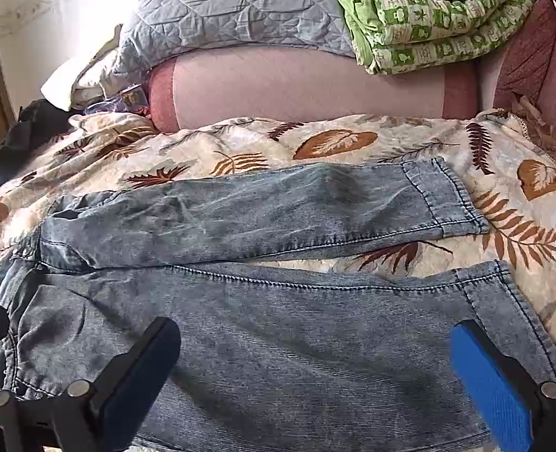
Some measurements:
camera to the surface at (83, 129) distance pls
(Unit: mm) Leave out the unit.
733
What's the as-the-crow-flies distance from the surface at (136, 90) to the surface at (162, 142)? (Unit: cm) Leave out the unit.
20.8
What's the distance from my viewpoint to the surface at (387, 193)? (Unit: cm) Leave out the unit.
39.3
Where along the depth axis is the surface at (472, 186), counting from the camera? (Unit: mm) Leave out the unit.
395
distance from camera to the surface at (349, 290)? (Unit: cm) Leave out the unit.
28.6
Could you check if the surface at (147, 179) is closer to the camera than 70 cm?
yes
